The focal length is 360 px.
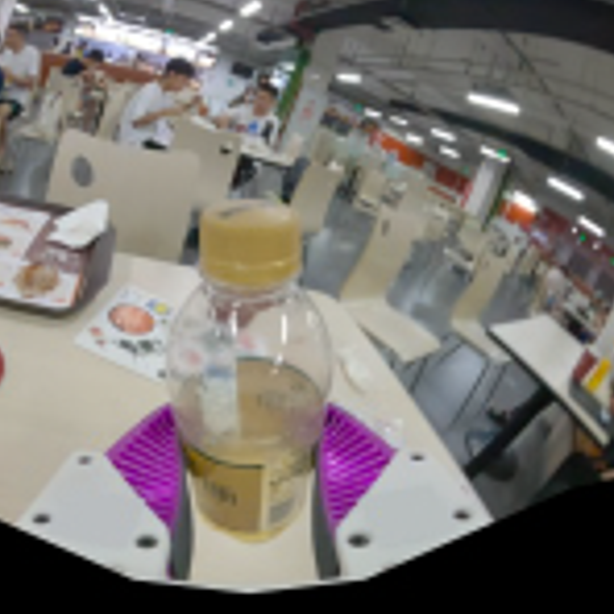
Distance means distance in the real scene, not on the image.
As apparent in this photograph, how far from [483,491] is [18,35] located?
4274 mm

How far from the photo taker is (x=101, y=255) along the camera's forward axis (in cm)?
42.7

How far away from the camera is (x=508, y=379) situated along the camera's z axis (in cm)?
278.5

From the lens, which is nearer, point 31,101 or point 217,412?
point 217,412

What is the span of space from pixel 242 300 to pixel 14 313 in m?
0.368

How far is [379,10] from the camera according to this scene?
3.565 m

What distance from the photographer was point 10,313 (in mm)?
300

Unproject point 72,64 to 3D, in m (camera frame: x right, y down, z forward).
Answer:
(-2.555, -2.694, 2.726)

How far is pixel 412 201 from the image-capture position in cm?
381.3

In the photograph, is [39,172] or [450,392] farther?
[39,172]

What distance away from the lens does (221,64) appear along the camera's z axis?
20.651 ft

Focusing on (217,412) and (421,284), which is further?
(421,284)

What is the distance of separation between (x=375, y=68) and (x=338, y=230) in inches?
177.78

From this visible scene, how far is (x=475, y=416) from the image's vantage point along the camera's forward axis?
82.04 inches

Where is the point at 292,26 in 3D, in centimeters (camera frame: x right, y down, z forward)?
(-6.5, -531.0, 543.0)

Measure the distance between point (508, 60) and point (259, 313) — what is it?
5937 millimetres

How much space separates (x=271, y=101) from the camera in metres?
2.690

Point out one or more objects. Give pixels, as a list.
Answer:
- clear bottle (250,383)
